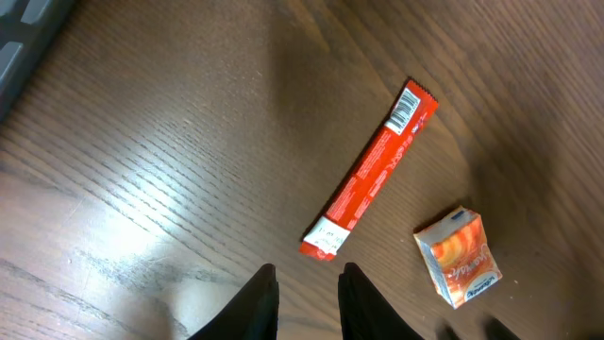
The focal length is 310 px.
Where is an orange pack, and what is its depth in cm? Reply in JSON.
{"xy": [451, 241], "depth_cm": 23.8}
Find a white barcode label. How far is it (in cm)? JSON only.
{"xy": [408, 104], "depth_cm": 23.0}
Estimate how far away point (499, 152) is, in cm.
26.8
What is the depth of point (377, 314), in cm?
6.2
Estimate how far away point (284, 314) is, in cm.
26.1
